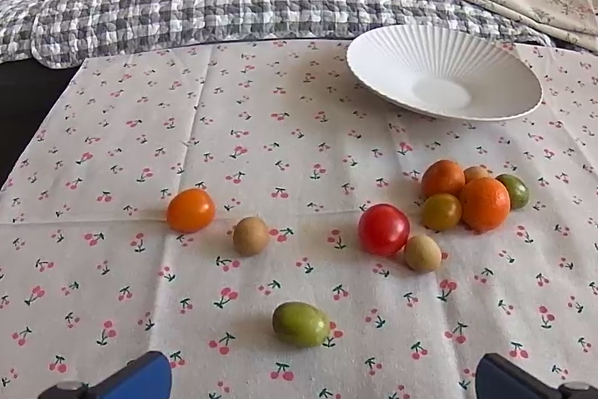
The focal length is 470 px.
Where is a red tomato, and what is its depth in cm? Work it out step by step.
Position in the image: (384, 228)
Endpoints: (358, 225), (408, 234)
Span in pixels = √((408 - 358)² + (234 - 225)²) = 51 px
True span ≈ 3.6 cm
Distance from the camera = focal length × true span / span in pixels = 470 × 3.6 / 51 = 33.2 cm
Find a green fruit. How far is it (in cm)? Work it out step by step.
Position in the image: (299, 324)
Endpoints: (272, 324), (328, 324)
Span in pixels = 328 - 272 = 56 px
True span ≈ 3.4 cm
Distance from the camera = focal length × true span / span in pixels = 470 × 3.4 / 56 = 28.5 cm
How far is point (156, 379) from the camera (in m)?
0.129
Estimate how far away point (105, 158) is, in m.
0.404
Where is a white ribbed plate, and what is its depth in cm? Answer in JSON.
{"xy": [425, 68], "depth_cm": 50.7}
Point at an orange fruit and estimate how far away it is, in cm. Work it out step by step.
Position in the image: (485, 199)
Endpoints: (481, 178), (489, 230)
Span in pixels = √((489 - 481)² + (230 - 178)²) = 53 px
True span ≈ 4.0 cm
Distance from the camera = focal length × true span / span in pixels = 470 × 4.0 / 53 = 35.5 cm
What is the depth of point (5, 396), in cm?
25.0
